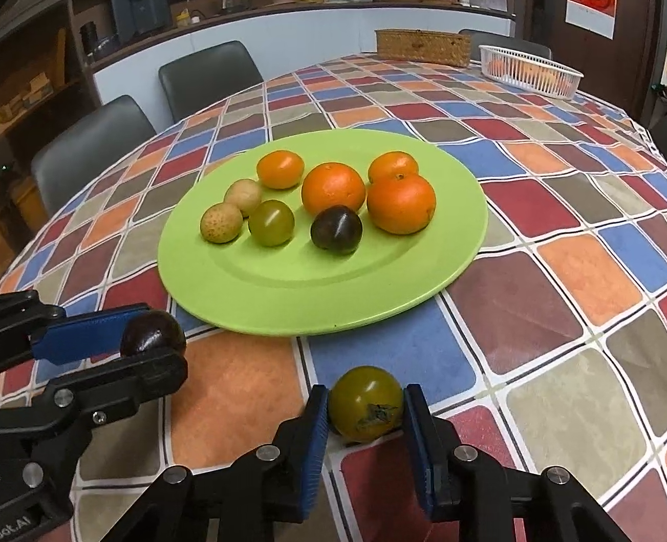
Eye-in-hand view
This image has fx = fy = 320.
So how far away from us is the spot at pixel x=375, y=309 in this picture in cm?
Answer: It's about 13.2 centimetres away.
the spot at pixel x=356, y=449 vs the spot at pixel x=402, y=57, which is further away
Answer: The spot at pixel x=402, y=57, it's more distant.
How far is the spot at pixel x=399, y=51 to the spot at pixel x=598, y=407 in cm?
Answer: ~91.0 centimetres
In terms of depth, which comes first from the camera: the spot at pixel x=598, y=407 or the spot at pixel x=399, y=51?
Answer: That's the spot at pixel x=598, y=407.
Range to the spot at pixel x=535, y=259 in cm?
Answer: 16.7 centimetres, roughly.
What distance is the spot at pixel x=284, y=356 from the camera at in cm?
Answer: 14.3 centimetres, roughly.
Next, the distance between the spot at pixel x=284, y=356 and the spot at pixel x=402, y=57. (in cm)
Answer: The distance is about 87.8 centimetres.
